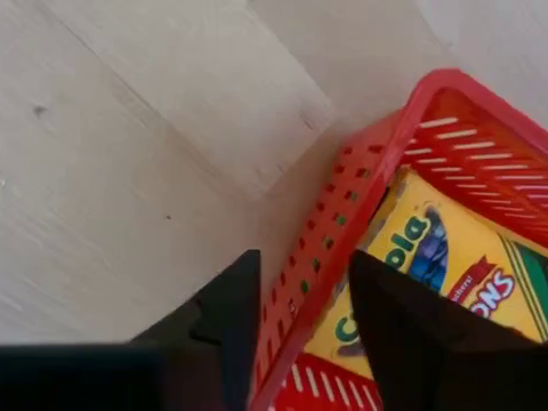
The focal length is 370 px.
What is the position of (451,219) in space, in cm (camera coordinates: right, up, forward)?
(6.3, -0.5, 13.1)

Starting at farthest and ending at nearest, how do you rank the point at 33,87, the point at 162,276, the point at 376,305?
the point at 162,276 → the point at 33,87 → the point at 376,305

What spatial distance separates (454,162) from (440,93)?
0.144 ft

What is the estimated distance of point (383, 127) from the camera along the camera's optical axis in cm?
9.7

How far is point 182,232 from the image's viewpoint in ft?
0.439

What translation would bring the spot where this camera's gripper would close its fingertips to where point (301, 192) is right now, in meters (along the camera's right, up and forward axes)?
(0.000, 0.023, 0.032)

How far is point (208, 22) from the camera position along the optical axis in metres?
0.122

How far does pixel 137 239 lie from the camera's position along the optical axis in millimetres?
131

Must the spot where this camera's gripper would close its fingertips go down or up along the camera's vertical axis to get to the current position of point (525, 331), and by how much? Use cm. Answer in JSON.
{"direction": "down", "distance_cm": 3.2}

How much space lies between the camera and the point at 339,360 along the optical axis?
13.4 cm

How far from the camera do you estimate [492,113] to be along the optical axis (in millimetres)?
83

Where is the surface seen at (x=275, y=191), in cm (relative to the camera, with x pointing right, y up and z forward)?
(0.1, 0.5, 13.9)

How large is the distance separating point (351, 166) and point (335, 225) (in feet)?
0.080

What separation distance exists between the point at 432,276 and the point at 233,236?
0.073m

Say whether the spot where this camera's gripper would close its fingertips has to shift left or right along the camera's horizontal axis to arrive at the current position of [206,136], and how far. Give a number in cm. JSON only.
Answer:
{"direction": "left", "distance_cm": 3.4}

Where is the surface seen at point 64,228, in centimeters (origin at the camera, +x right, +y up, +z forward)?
(-7.1, -0.8, 12.5)

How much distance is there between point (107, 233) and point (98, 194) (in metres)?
0.014

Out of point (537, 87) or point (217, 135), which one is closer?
point (217, 135)

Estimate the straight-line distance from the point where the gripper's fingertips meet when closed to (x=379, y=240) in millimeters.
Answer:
32

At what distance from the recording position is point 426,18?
0.454 ft

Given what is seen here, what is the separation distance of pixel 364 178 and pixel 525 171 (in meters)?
0.049

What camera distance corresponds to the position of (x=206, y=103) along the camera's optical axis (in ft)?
0.417

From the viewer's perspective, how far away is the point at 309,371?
0.130 metres

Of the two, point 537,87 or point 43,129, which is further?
point 537,87

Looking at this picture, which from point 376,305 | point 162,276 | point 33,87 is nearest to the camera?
point 376,305

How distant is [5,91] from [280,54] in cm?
8.8

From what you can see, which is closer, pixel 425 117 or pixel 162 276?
pixel 425 117
